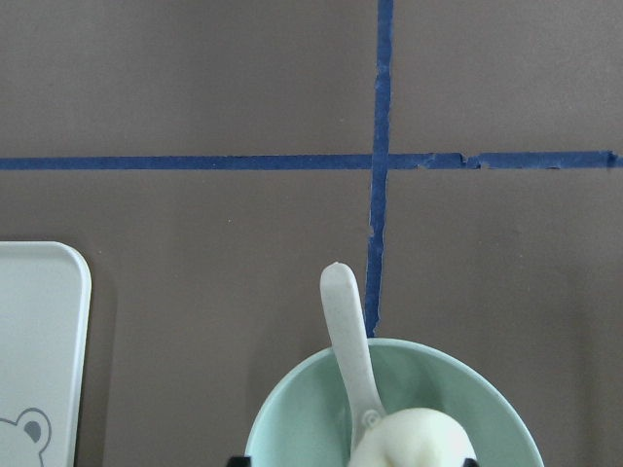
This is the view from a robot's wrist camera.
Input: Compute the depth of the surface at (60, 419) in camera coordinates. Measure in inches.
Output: That's 12.2 inches.
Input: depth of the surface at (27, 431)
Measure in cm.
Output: Roughly 31.6 centimetres.
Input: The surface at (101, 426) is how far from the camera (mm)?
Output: Its depth is about 304 millimetres.
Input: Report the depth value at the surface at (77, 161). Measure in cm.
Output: I'd say 34.2 centimetres.
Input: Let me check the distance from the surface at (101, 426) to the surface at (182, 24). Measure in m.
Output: Estimated: 0.292 metres.
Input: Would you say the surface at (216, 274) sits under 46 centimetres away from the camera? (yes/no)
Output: Yes
